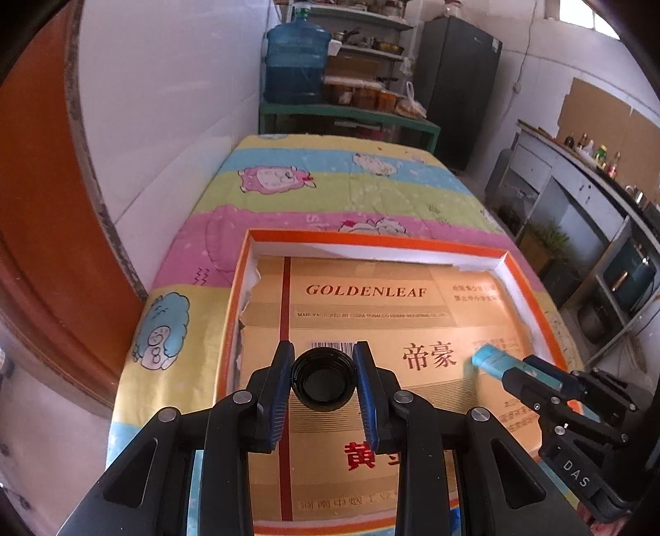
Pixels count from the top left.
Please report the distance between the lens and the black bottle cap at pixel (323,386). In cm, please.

11.1cm

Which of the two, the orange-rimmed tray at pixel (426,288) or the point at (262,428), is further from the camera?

the orange-rimmed tray at pixel (426,288)

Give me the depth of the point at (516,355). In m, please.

0.192m

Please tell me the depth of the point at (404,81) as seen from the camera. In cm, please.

150.7cm

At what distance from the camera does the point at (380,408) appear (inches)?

2.9in

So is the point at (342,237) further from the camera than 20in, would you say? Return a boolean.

false

